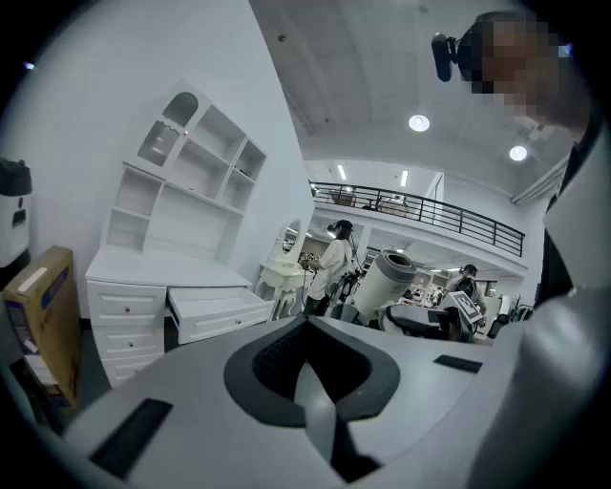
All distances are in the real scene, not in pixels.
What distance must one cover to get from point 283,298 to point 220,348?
1971 mm

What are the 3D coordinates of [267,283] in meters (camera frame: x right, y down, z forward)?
(-0.487, 0.507, 1.862)

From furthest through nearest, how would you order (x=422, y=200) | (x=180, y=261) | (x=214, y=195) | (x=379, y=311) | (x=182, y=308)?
(x=422, y=200), (x=214, y=195), (x=180, y=261), (x=182, y=308), (x=379, y=311)

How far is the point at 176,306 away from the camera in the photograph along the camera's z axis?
0.488 meters

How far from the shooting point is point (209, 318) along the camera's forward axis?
20.84 inches

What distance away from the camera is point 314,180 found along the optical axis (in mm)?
6401

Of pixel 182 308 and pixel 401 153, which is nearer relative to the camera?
pixel 182 308

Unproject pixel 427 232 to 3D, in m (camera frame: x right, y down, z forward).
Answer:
(3.376, -0.349, 3.263)

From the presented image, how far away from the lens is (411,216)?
365.2cm

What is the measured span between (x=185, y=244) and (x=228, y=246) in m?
0.386

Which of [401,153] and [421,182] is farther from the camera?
[421,182]

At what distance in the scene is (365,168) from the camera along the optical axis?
5.184m

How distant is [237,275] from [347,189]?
15.490 feet

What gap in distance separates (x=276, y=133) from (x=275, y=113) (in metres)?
0.260

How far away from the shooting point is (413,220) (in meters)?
3.403

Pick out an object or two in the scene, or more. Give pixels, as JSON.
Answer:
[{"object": "drawer", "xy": [215, 309]}]

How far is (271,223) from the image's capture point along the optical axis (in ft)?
6.276

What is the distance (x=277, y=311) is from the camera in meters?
1.947
